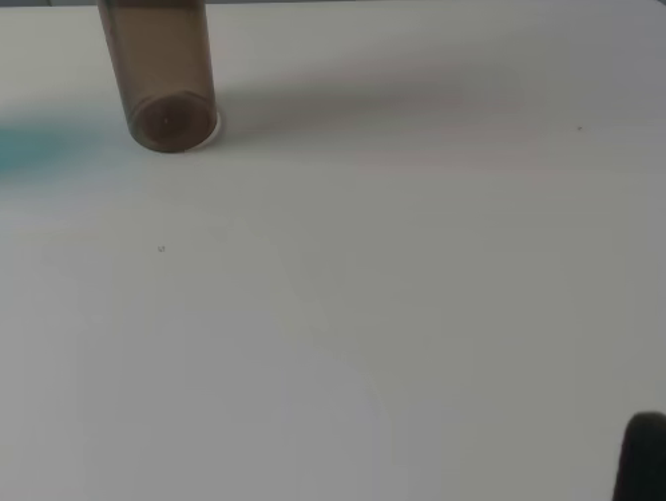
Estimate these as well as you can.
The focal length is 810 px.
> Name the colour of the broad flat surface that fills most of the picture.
It is a pale grey or off-white.
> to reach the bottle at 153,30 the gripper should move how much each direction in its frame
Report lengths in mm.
Left: 51 millimeters, then up: 12 millimeters, then forward: 298 millimeters.
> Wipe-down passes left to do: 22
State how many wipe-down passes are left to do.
22 passes
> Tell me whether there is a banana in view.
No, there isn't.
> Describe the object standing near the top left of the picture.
It is a brown, see-through cylindrical container, like a cup or bottle.
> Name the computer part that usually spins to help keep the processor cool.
The fan
